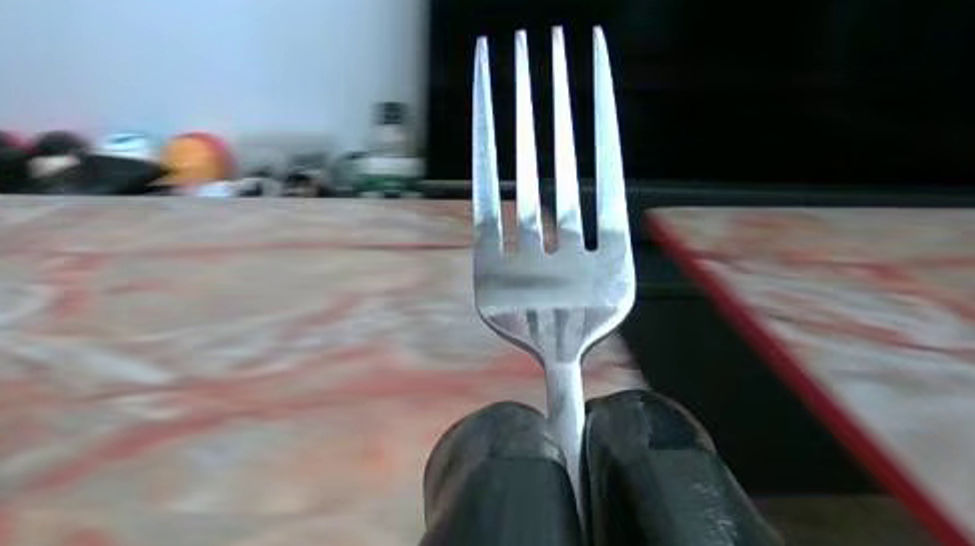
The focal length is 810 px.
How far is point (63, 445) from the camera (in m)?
0.37
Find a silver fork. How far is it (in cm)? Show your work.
Location: (557, 301)
Endpoints: (476, 274), (634, 266)
Apparent span = sqrt((634 - 476)^2 + (274 - 266)^2) = 158 px
Actual span: about 2.4 cm
Depth = focal length * actual span / apparent span = 810 * 2.4 / 158 = 12.3 cm
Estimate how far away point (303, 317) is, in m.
0.51
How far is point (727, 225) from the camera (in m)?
0.82
